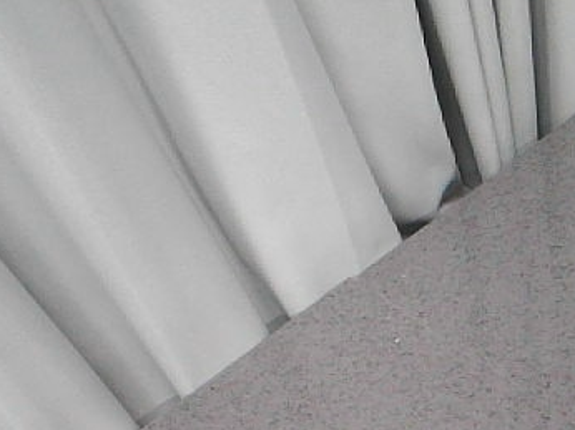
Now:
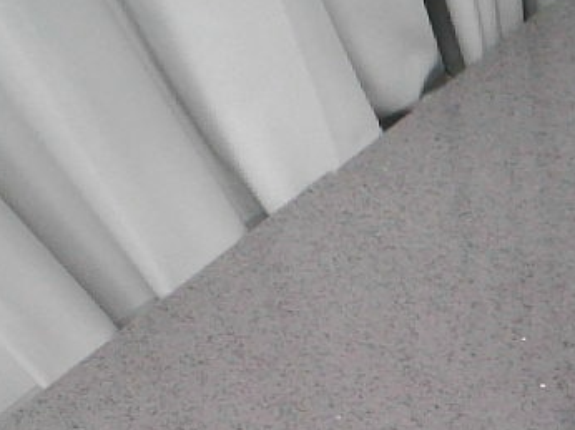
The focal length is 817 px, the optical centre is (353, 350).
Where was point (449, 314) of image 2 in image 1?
[467, 423]
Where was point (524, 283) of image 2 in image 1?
[541, 393]
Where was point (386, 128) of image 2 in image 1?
[405, 237]
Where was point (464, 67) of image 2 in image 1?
[481, 181]
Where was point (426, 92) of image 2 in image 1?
[444, 203]
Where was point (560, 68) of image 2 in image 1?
[574, 185]
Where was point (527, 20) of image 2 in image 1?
[541, 139]
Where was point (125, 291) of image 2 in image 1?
[147, 390]
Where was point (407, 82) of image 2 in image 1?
[426, 193]
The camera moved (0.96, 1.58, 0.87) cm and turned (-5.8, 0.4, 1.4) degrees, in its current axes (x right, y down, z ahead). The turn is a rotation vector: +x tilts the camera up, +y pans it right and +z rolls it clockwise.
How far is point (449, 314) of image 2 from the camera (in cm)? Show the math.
In image 1: (467, 423)
Lens distortion: small
Without the rotation = (467, 423) rotated by (5.8, -0.4, -1.4) degrees = (462, 337)
Disparity in y = 337 - 314 = 23 px
Pixels from centre = 337 - 350 = -13 px
Depth = (focal length * move down - pixels from centre * move ahead) / disparity = (817 * 1.58 - (-13) * 0.87) / 23 = (1290.86 - (-11.31)) / 23 = 1302.17 / 23 = 56.6 cm
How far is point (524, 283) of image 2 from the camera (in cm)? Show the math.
In image 1: (541, 393)
Lens distortion: small
Without the rotation = (541, 393) rotated by (5.8, -0.4, -1.4) degrees = (535, 306)
Disparity in y = 306 - 283 = 23 px
Pixels from centre = 306 - 350 = -44 px
Depth = (focal length * move down - pixels from centre * move ahead) / disparity = (817 * 1.58 - (-44) * 0.87) / 23 = (1290.86 - (-38.28)) / 23 = 1329.14 / 23 = 57.8 cm
